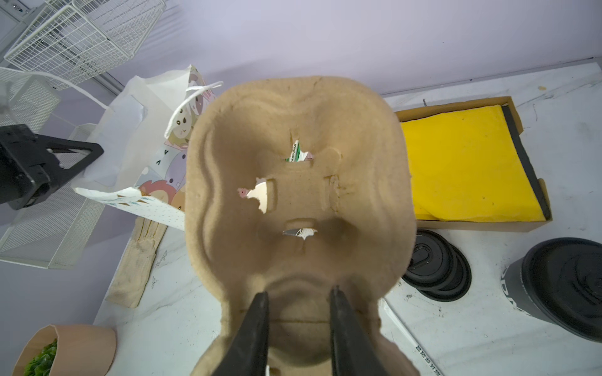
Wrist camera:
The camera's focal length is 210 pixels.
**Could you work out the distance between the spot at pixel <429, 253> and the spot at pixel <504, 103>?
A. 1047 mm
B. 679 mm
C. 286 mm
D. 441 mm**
C. 286 mm

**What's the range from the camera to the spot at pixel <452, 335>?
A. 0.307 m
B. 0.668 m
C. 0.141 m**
A. 0.307 m

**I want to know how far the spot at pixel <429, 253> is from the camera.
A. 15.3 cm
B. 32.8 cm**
B. 32.8 cm

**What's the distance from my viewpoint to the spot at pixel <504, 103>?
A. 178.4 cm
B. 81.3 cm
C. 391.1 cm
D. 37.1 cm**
D. 37.1 cm

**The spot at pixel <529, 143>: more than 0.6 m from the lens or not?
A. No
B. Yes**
A. No

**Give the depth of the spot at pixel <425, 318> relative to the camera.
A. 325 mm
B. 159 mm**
A. 325 mm

